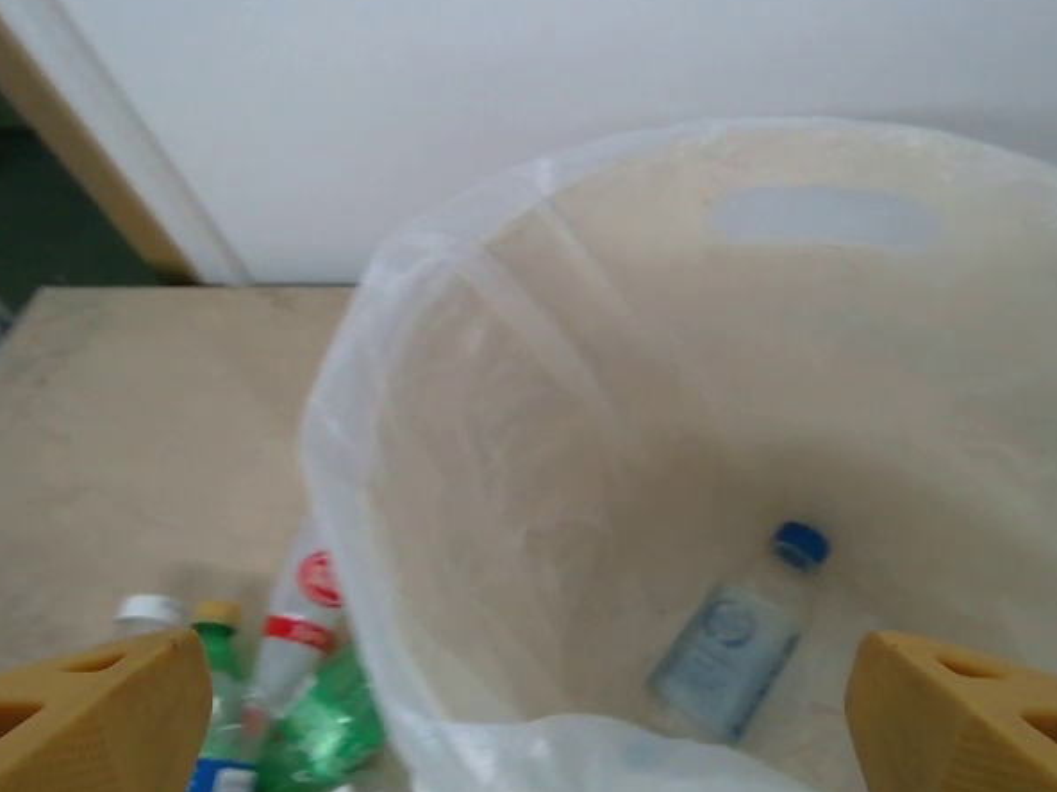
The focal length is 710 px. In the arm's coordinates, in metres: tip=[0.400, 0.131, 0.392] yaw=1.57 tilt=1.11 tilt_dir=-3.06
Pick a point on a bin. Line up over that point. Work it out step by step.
Bin: at (491, 345)
Spot straight below the gripper: (590, 772)
Gap right in the picture ≈ -0.035 m
Gap up in the picture ≈ 0.159 m
Picture right, in the arm's axes = (cos(yaw), sin(yaw)) = (cos(1.57), sin(1.57)) = (0.001, 1.000)
Picture up, in the arm's axes = (-sin(yaw), cos(yaw)) = (-1.000, 0.001)
Move = gap right × picture right + gap up × picture up = -0.035 × (0.001, 1.000) + 0.159 × (-1.000, 0.001) = (-0.159, -0.035) m
Target = tip + move = (0.400, 0.131) + (-0.159, -0.035) = (0.241, 0.096) m
Distance to move = √((-0.159)² + (-0.035)²) = 0.163 m
Lined up before the move (within 0.02 m)? 0.163 ≥ 0.02, so no
